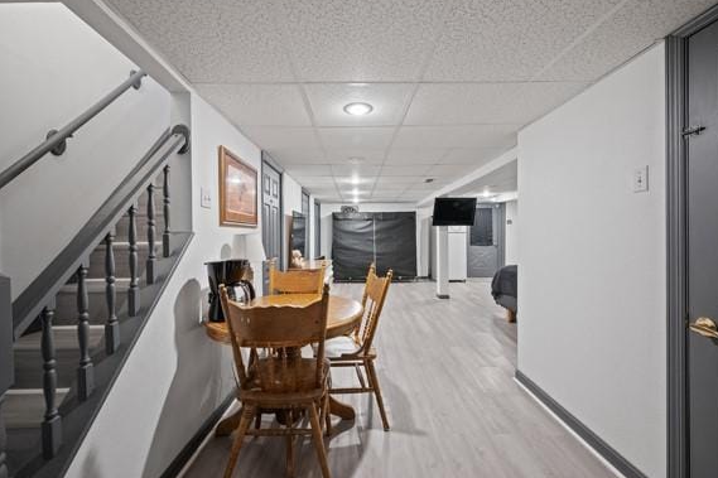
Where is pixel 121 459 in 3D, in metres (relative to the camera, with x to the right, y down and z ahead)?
(-0.99, 0.92, 1.36)

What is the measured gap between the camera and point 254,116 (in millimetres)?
2435

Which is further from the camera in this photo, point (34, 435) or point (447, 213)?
point (447, 213)

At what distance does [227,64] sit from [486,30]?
126cm

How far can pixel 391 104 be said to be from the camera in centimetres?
221

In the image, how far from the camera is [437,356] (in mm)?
3493

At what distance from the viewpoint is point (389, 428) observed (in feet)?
7.10

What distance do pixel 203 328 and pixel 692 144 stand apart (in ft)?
8.86

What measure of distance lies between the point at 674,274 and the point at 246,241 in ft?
8.28

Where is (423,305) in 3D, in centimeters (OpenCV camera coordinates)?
(117, 121, 596)

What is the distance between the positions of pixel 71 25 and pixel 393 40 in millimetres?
2339

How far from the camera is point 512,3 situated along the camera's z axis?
4.06 ft

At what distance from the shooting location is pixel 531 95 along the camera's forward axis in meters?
2.08

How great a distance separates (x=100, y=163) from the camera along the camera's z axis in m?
2.37

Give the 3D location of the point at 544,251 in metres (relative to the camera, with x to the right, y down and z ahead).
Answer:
(1.40, 0.09, 2.47)

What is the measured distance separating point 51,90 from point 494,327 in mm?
5106

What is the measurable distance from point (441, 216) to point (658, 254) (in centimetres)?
462

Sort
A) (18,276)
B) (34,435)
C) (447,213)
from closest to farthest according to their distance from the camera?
(34,435), (18,276), (447,213)

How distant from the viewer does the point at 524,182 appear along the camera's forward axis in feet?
9.07

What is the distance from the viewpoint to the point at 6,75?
182cm

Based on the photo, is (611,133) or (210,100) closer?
(611,133)

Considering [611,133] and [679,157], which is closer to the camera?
[679,157]

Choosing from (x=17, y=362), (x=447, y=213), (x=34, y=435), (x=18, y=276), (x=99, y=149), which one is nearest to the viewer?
(x=34, y=435)
